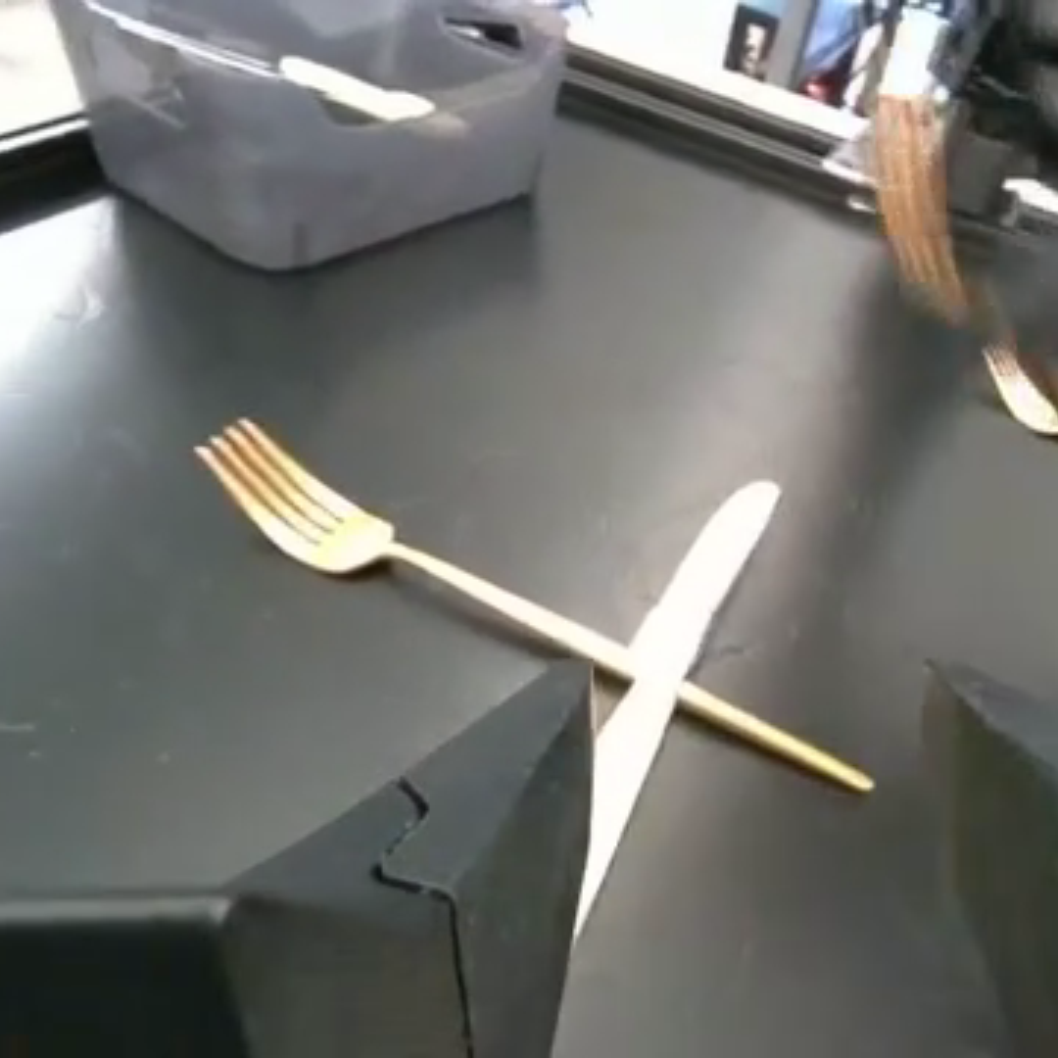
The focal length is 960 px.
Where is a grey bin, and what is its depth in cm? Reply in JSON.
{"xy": [295, 177], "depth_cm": 37.1}
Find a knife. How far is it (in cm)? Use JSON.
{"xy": [668, 645], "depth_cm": 28.6}
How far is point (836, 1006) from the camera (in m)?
0.217
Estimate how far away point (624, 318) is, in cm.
42.5
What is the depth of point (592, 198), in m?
0.509
